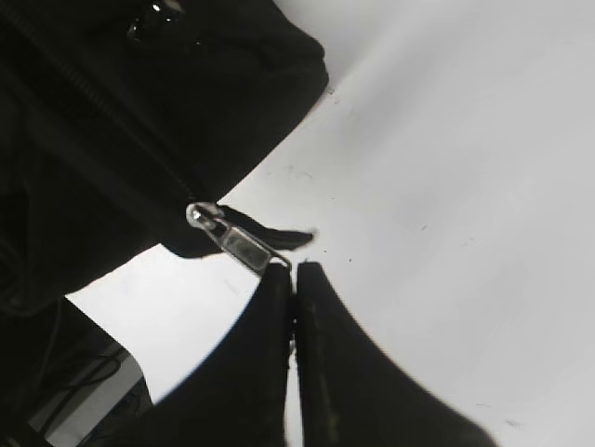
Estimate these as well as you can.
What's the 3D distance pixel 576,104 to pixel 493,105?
~6 centimetres
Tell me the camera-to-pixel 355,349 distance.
~8 centimetres
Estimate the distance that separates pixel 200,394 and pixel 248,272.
~27 centimetres
